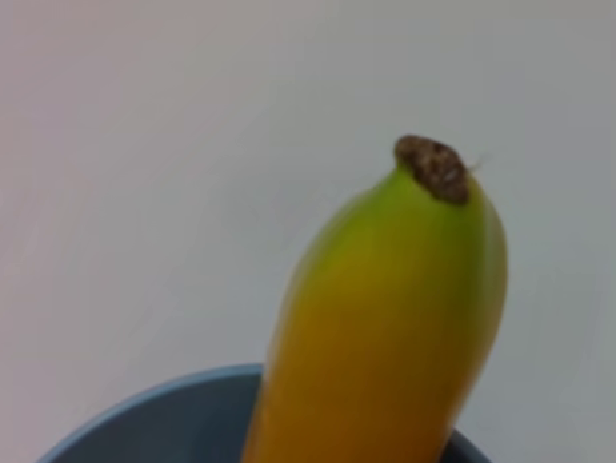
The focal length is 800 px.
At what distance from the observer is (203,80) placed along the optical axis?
44.6 centimetres

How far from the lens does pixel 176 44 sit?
1.548ft

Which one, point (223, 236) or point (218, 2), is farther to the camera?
point (218, 2)

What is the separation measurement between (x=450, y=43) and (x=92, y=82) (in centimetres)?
20.0

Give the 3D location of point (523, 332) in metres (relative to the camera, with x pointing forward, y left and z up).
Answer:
(0.302, -0.082, -0.039)

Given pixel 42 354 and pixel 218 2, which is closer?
pixel 42 354

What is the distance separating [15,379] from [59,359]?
0.063 feet

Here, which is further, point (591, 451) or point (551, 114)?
point (551, 114)

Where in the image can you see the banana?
(375, 375)

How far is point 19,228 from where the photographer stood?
15.94 inches

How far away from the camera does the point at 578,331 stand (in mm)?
297

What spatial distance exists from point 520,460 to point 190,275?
6.46 inches

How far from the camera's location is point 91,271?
376 mm

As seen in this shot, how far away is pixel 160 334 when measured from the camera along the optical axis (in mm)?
343

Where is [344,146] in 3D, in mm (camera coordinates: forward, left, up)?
(390, -18, 41)

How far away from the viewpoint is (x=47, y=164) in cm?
43.0

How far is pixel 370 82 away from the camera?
1.359ft

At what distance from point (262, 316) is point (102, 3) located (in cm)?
27.0
